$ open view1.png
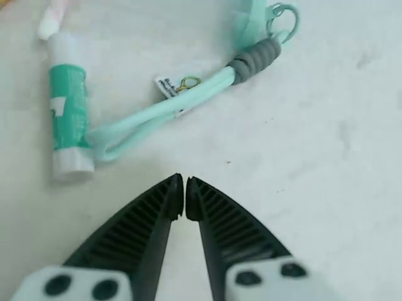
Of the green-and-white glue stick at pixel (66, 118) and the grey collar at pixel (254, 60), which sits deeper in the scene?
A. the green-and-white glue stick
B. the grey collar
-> B
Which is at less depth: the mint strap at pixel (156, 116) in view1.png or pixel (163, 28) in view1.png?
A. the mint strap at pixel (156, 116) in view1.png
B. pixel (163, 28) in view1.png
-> A
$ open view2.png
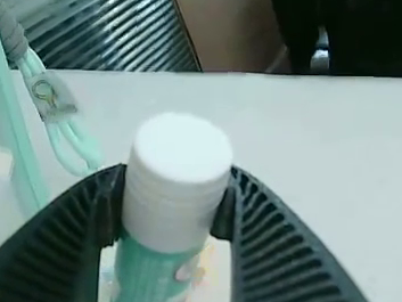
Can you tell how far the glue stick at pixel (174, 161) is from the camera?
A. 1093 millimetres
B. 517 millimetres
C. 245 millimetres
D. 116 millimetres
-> D
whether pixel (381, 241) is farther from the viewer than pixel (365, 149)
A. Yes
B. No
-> B
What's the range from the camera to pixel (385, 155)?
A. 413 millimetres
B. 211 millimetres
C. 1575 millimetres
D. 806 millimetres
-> A
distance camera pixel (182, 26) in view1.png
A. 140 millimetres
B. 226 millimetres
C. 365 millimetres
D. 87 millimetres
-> B
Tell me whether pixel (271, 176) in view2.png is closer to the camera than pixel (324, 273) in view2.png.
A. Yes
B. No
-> B
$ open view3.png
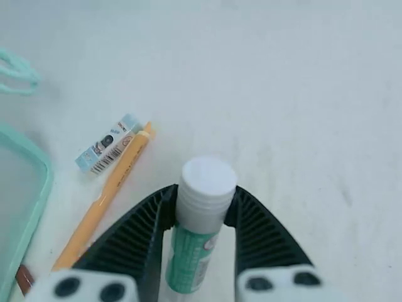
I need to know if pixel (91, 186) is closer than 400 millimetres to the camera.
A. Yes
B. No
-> A
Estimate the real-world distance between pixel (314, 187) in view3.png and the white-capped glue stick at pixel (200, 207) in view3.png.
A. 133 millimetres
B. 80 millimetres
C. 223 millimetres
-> A
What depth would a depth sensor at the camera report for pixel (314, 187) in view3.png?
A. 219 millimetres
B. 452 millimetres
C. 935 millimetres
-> A
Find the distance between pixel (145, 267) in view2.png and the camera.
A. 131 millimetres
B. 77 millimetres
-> A
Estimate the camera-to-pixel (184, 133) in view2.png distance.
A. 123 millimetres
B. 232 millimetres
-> A
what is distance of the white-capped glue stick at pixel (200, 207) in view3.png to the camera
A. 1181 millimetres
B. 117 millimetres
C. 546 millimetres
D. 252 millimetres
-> B
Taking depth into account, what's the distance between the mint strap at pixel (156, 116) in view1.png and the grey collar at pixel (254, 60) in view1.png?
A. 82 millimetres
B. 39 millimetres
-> A
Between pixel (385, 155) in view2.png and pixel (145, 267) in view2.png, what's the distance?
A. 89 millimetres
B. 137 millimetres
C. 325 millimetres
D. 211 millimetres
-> C
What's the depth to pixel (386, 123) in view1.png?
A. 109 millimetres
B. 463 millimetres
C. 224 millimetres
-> C
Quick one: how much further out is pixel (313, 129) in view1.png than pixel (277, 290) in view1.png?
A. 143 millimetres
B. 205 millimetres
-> A
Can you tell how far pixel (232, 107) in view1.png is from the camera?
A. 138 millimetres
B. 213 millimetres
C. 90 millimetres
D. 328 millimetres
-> B
